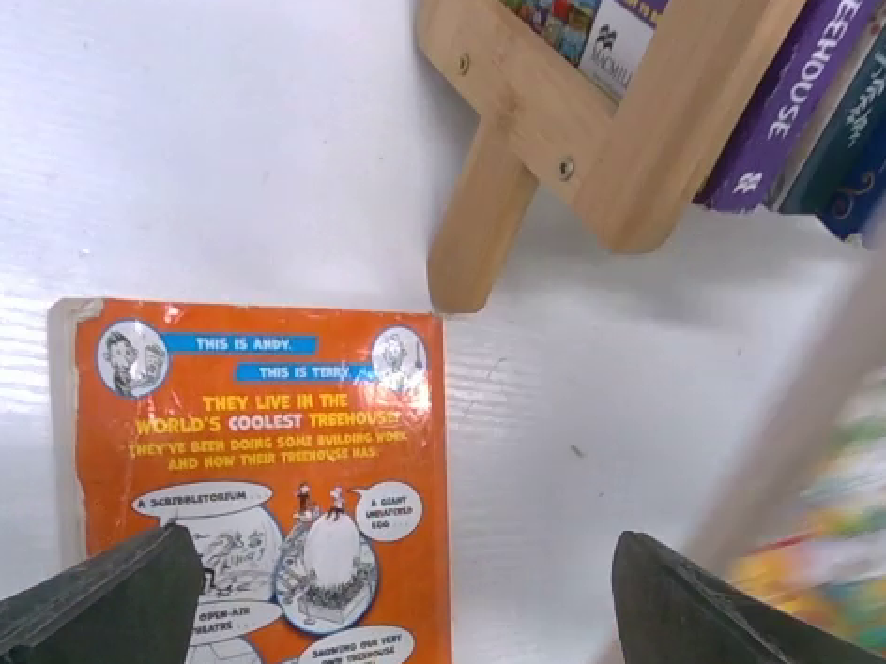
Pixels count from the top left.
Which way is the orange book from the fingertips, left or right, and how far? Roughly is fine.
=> 5 cm left, approximately.
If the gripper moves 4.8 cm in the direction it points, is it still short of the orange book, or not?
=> Yes
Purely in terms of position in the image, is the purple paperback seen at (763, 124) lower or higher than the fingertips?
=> In the image, the purple paperback seen at (763, 124) appears higher than the fingertips.
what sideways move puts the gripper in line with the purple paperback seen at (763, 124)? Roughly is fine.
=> 9 cm right to line up with the purple paperback seen at (763, 124).
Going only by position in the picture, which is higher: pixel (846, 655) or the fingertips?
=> In the picture, the fingertips appear higher than pixel (846, 655).
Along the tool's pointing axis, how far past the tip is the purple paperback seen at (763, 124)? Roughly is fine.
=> Approx. 12 cm.
